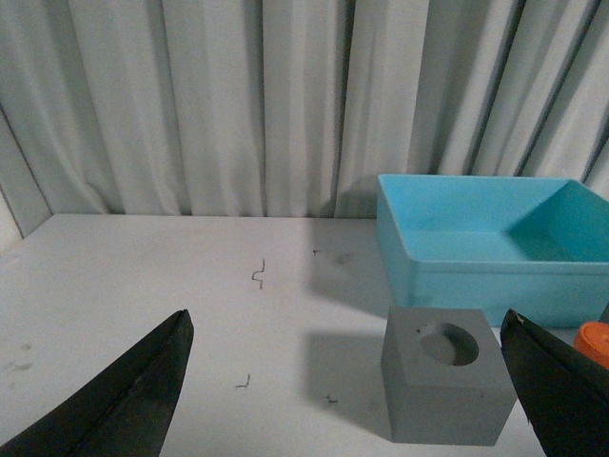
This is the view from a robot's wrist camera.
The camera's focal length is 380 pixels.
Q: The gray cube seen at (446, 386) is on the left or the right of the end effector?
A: right
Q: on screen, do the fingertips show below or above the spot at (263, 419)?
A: above
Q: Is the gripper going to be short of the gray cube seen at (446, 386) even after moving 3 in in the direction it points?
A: yes
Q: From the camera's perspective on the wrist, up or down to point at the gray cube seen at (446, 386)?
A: down
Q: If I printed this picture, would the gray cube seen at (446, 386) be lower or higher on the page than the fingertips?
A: lower
